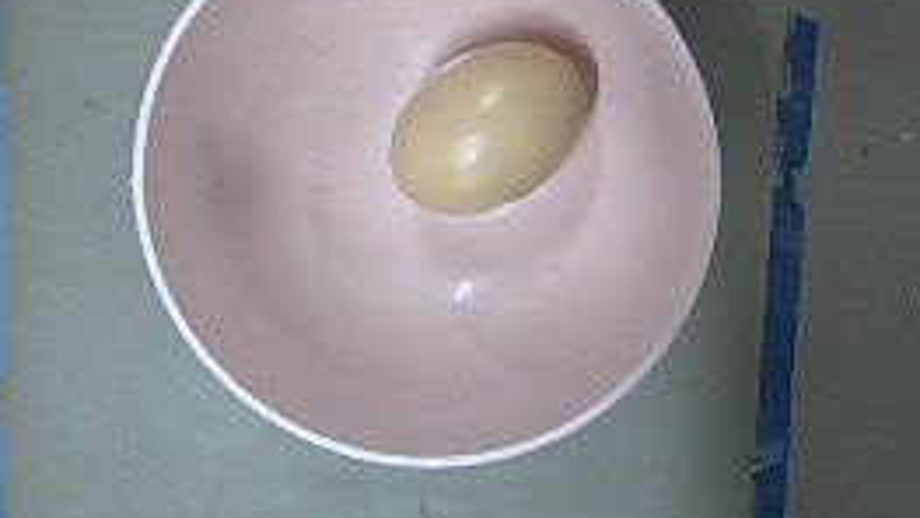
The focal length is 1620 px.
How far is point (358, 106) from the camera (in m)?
0.476
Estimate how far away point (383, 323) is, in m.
0.474
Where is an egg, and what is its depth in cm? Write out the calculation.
Location: (491, 127)
Opposite edges: (414, 201), (562, 52)
Apparent size = √((562 − 414)² + (201 − 52)²) = 210 px
True size ≈ 5.9 cm
Distance from the camera = focal length × true size ÷ apparent size = 1620 × 5.9 ÷ 210 = 45.5 cm
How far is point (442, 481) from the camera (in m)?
0.499
